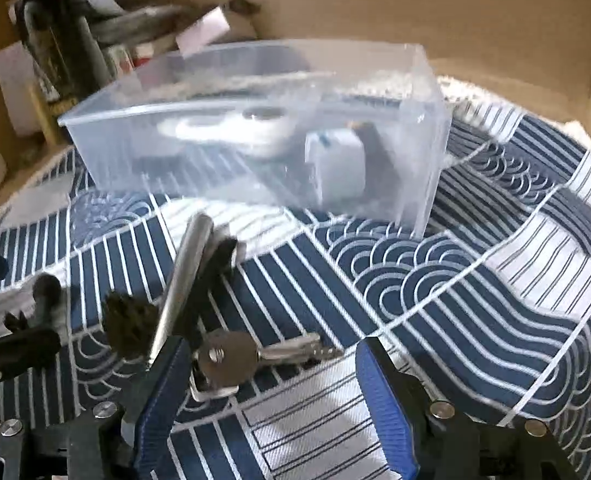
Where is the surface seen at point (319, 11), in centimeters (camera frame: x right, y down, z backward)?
(3.4, -27.4, -33.7)

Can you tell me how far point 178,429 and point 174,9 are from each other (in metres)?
0.419

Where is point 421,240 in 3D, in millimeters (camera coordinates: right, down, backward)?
(73, -1, -185)

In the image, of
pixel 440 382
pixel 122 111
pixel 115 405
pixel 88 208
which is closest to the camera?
pixel 115 405

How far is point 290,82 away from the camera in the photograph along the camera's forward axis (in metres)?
0.329

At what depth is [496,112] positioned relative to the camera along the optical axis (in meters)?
0.273

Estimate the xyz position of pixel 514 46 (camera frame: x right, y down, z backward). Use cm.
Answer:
(25.4, -22.5, -27.7)

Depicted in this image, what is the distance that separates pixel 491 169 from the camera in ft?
0.753

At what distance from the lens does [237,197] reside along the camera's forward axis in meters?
0.213

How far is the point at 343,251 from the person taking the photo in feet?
0.594

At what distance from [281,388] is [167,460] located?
57mm

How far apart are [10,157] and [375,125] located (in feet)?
1.621

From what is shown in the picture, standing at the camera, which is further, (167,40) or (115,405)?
(167,40)

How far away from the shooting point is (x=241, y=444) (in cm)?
11.2

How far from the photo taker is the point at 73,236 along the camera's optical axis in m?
0.212

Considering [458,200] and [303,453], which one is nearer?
[303,453]

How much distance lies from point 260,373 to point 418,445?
0.283ft

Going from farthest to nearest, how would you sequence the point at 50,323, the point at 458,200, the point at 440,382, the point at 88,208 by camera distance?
the point at 88,208 → the point at 458,200 → the point at 50,323 → the point at 440,382

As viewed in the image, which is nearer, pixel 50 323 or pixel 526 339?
pixel 526 339

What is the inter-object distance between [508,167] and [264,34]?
0.327 meters

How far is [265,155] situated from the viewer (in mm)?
184

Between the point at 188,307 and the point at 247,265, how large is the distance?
41 millimetres

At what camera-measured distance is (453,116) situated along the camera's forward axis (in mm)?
299
